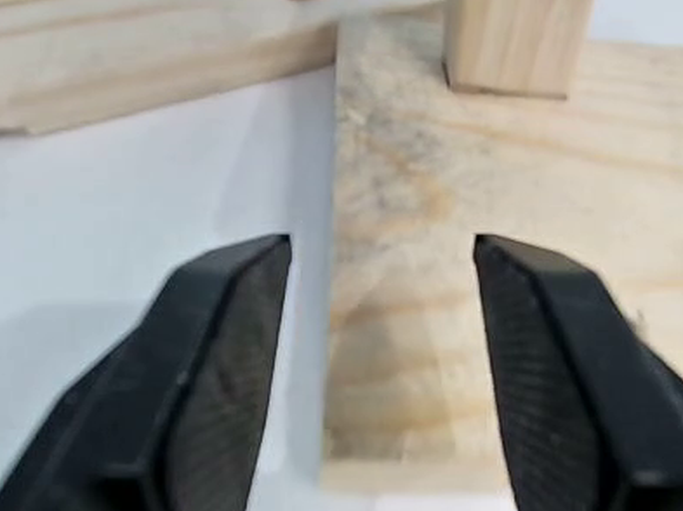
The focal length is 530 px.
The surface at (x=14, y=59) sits 149mm from the camera.
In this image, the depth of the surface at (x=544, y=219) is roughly 130mm.
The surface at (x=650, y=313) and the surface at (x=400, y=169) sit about 67mm from each other.
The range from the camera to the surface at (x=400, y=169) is 134mm.
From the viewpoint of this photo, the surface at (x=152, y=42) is 157mm away.
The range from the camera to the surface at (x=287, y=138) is 168mm.
